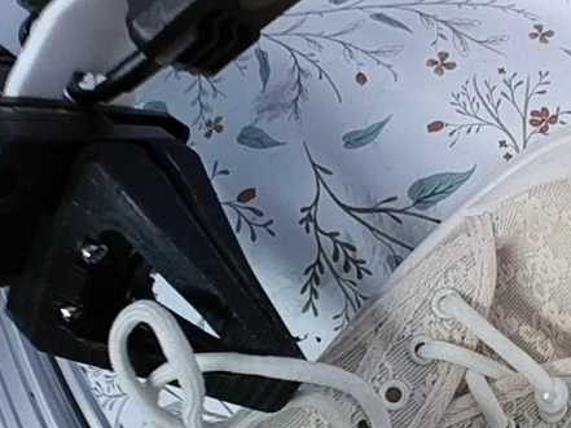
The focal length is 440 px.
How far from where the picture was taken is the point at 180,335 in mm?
95

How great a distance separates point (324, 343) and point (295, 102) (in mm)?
125

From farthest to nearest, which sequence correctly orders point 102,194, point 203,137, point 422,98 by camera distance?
point 203,137 > point 422,98 > point 102,194

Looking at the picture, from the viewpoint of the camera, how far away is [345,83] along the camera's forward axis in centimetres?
22.2

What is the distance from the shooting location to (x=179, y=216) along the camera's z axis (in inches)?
4.28

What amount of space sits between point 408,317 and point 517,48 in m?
0.147

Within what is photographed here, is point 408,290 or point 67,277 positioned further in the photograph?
point 408,290

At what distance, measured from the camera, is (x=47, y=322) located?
4.28 inches

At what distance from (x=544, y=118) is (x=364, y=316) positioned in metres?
0.122

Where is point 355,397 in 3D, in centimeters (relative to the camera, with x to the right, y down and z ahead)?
(1.8, 4.8, 10.7)

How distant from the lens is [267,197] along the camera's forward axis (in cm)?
22.2

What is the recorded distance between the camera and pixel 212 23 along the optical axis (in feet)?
0.333

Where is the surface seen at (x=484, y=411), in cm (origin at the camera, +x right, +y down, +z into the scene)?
(5.4, 5.4, 10.3)

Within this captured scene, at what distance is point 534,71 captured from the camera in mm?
177

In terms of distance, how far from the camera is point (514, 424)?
99 millimetres

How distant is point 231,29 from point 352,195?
0.110 meters

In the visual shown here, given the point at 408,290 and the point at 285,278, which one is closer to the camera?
the point at 408,290

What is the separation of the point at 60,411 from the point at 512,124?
31.1 centimetres

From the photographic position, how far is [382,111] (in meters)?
0.207

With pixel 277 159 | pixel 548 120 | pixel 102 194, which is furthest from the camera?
pixel 277 159

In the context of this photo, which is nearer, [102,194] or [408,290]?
[102,194]

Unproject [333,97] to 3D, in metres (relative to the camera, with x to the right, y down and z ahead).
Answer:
(0.025, -0.060, 0.223)

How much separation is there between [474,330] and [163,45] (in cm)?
10.8
